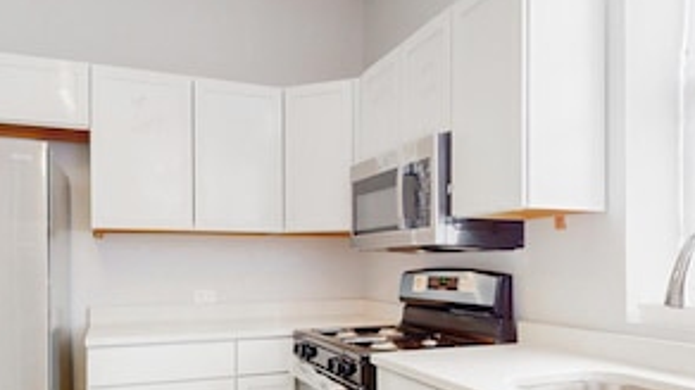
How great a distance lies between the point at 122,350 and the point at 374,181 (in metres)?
1.29

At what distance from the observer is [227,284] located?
10.5ft

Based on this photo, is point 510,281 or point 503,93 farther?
point 510,281

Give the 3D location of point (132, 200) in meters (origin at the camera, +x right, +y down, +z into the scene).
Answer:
(-1.00, 0.04, 2.74)

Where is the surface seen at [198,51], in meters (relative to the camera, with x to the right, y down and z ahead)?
(-0.81, -0.76, 3.30)

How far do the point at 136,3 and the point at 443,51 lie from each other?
1.81 m

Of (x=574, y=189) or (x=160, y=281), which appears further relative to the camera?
(x=160, y=281)

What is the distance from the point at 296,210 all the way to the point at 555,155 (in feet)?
4.81

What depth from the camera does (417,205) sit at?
7.46ft

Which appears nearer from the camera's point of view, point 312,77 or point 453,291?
point 453,291

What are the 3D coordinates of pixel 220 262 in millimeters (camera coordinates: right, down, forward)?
(-697, 382, 3197)

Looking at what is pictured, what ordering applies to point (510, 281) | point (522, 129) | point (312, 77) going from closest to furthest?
point (522, 129) < point (510, 281) < point (312, 77)

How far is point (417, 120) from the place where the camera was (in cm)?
240

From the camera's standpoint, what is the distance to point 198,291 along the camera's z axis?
313 centimetres

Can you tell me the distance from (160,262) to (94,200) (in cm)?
56

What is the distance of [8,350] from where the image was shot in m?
2.05

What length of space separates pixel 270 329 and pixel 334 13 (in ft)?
6.42

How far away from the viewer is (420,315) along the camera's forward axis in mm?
2621

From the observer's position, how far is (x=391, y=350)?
1999 mm

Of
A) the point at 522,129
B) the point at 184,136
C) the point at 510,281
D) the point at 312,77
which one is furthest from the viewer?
the point at 312,77

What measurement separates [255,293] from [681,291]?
2352 mm

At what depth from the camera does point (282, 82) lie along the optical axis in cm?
347

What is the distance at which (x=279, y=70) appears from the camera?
11.4 feet
